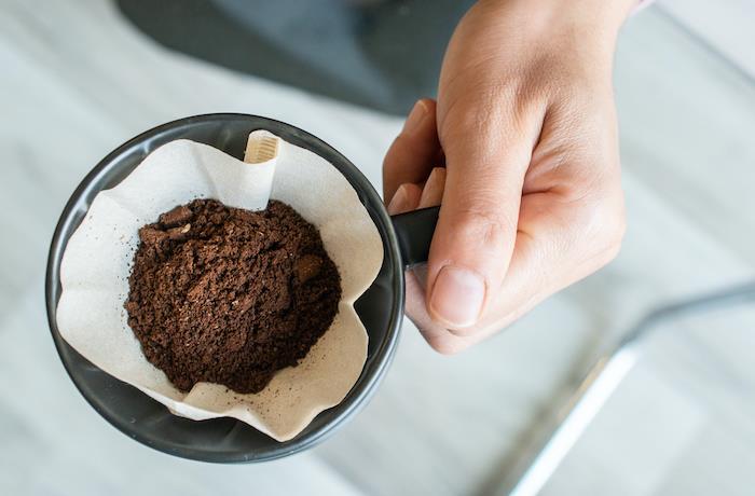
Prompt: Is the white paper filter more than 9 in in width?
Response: No

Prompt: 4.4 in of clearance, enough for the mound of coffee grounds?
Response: Yes

